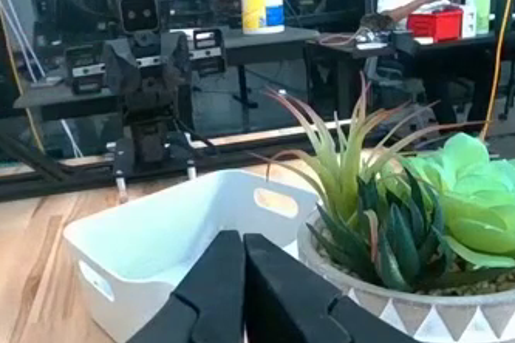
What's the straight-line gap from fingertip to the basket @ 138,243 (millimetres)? About 378 millimetres straight-line.
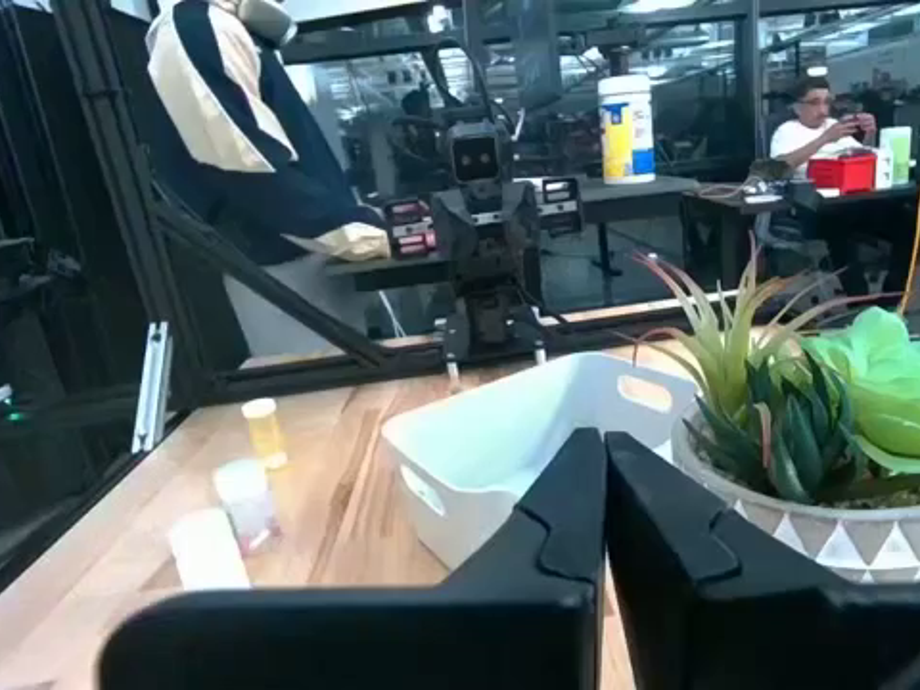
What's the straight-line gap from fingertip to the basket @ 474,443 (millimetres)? About 378 millimetres straight-line.
